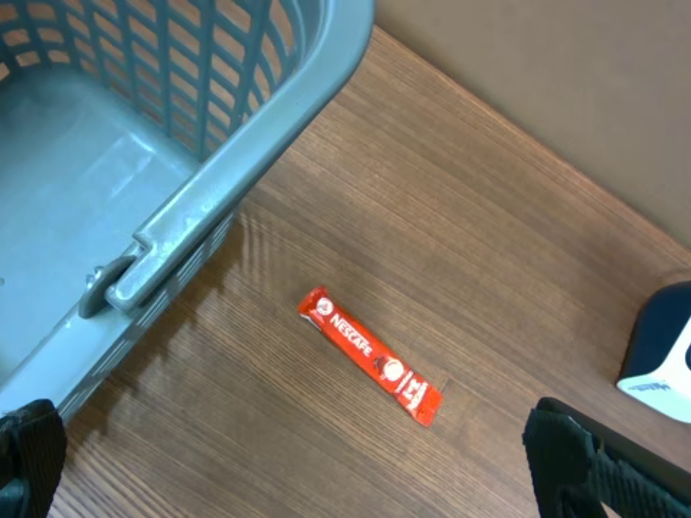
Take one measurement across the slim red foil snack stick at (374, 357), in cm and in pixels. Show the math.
Real size ≈ 15.7 cm
Edge pixels: (307, 295), (435, 413)
Apparent size = √((435 − 307)² + (413 − 295)²) = 174 px
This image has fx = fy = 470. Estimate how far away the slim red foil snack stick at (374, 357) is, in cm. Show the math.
Depth = focal length × real size ÷ apparent size = 470 × 15.7 ÷ 174 = 42.4 cm
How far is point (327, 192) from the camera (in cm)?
46.3
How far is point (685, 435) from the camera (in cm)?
45.6
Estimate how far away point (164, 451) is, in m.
0.381
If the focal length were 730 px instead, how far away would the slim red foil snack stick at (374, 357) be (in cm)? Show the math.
Depth = focal length × real size ÷ apparent size = 730 × 15.7 ÷ 174 = 65.9 cm
